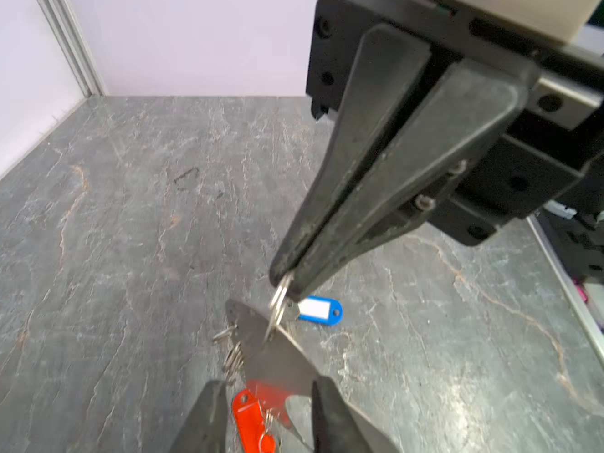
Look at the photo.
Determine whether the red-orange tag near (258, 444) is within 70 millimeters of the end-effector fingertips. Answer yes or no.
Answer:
no
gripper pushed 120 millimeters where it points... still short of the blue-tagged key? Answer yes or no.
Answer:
yes
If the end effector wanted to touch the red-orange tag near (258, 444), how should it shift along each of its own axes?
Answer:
left: 1 millimeter, then down: 139 millimeters, then forward: 67 millimeters
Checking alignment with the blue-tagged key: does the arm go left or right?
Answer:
right
